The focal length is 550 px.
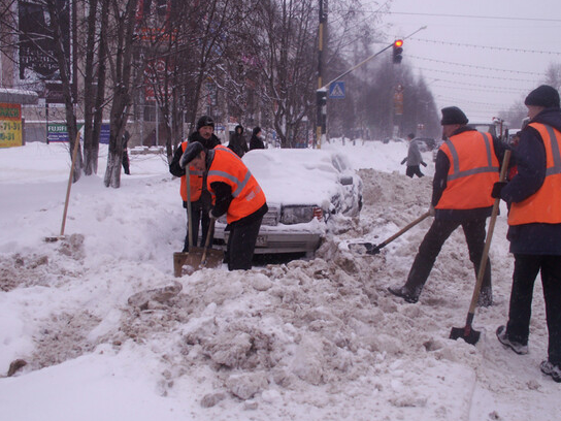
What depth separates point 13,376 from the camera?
131 inches

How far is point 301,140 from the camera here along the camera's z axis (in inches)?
965

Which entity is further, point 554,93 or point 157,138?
point 157,138

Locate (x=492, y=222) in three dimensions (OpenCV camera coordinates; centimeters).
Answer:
(153, 9, 395)

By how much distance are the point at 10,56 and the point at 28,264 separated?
8177 mm

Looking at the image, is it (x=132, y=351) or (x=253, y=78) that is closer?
(x=132, y=351)

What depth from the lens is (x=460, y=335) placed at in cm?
392

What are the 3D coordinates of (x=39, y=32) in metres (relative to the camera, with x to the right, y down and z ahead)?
(-5.54, -4.09, 12.87)

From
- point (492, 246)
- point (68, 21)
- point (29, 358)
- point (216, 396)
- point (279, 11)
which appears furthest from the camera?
point (279, 11)

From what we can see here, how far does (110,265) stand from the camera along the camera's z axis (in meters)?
5.60

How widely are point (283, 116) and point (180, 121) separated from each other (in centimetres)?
493

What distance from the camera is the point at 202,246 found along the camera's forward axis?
268 inches

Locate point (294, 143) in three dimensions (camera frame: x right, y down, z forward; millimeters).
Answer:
(525, -2500, 20779)

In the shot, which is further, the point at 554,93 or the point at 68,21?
the point at 68,21

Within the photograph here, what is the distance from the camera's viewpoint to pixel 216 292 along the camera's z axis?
157 inches

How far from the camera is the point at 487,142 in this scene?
4.76 metres

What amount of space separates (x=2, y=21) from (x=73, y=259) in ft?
21.4

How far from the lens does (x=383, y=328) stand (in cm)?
387

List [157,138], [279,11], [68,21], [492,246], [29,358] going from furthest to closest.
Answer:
1. [157,138]
2. [279,11]
3. [68,21]
4. [492,246]
5. [29,358]

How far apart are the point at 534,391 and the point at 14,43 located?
419 inches

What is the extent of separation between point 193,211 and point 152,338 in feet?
11.9

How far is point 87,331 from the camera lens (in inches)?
154

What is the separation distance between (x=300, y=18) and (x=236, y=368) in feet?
57.6
